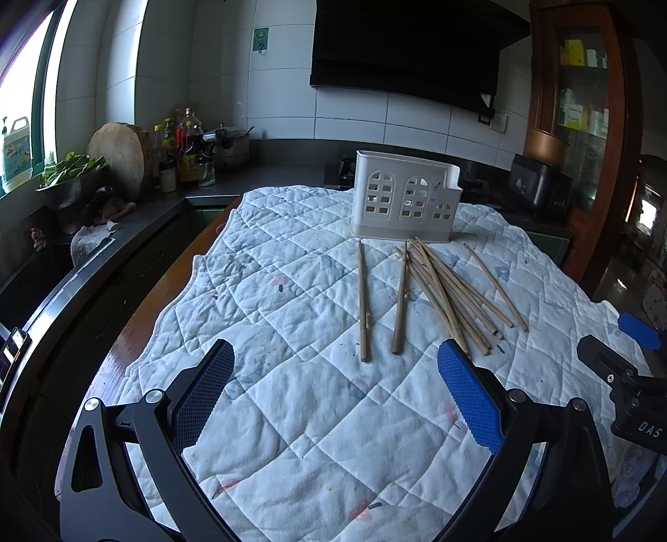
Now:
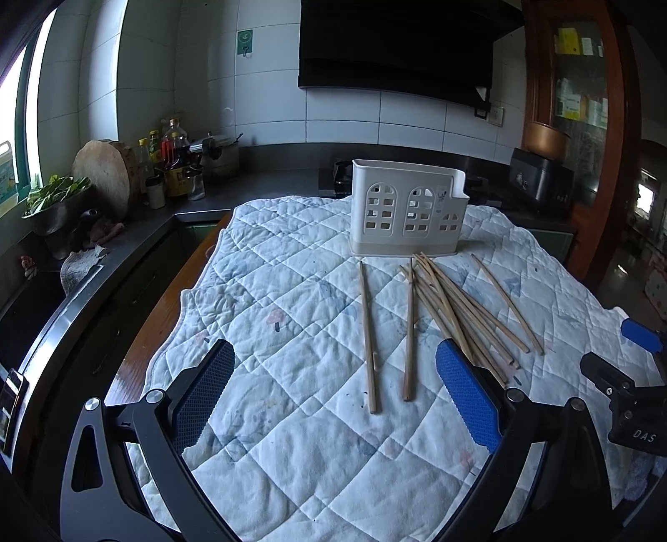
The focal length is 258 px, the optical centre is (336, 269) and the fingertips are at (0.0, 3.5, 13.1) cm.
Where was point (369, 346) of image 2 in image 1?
[363, 308]
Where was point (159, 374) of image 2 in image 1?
[168, 324]
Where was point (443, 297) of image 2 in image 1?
[433, 275]
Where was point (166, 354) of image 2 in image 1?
[176, 307]
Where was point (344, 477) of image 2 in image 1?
[334, 416]
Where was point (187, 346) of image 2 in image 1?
[196, 302]
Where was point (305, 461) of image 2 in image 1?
[298, 399]
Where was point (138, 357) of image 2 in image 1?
[147, 312]
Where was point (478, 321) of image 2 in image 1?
[465, 296]
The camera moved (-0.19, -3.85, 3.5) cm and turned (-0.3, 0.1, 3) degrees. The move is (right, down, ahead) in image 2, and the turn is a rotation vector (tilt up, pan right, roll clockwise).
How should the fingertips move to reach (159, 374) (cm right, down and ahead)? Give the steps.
In image 1: (168, 324)
Lens distortion: too large to triangulate
Depth by eye ~ 20.1 cm
Right of the camera ~ -18.0 cm
Down from the camera ~ 10.7 cm
Offset = (right, down, depth) - fingertips = (-18.0, 10.7, 20.1) - (0.0, 3.5, 13.1) = (-18.0, 7.2, 7.0) cm
Between the fingers? no
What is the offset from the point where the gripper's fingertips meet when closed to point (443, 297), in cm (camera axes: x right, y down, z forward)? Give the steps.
In image 1: (433, 275)
Lens distortion: too large to triangulate
Depth by eye ~ 30.3 cm
Right of the camera ~ 13.4 cm
Down from the camera ~ 3.5 cm
Offset = (right, down, depth) - fingertips = (13.4, 3.5, 30.3) - (0.0, 3.5, 13.1) = (13.4, 0.0, 17.2) cm
Between the fingers? no
